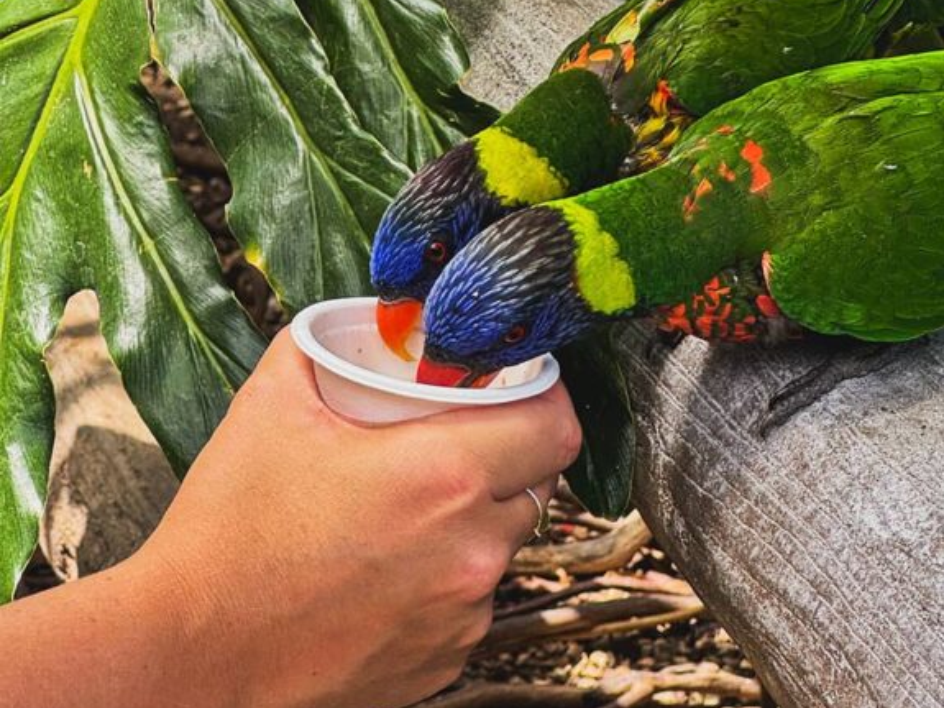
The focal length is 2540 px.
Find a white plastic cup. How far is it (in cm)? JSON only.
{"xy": [388, 373], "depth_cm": 71.1}
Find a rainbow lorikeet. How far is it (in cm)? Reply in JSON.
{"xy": [647, 94], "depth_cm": 74.8}
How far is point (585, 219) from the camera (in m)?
0.69
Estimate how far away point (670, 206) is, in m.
0.69
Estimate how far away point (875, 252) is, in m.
0.67
